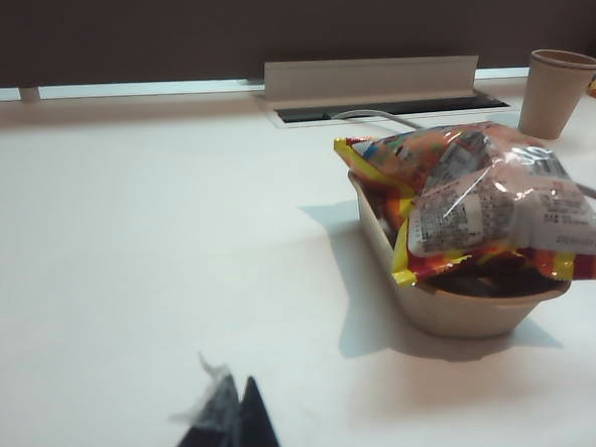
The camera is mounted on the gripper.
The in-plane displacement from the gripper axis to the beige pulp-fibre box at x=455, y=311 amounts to 0.11 meters right and 0.11 meters down.
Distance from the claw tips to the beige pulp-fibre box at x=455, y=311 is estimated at 0.21 meters.
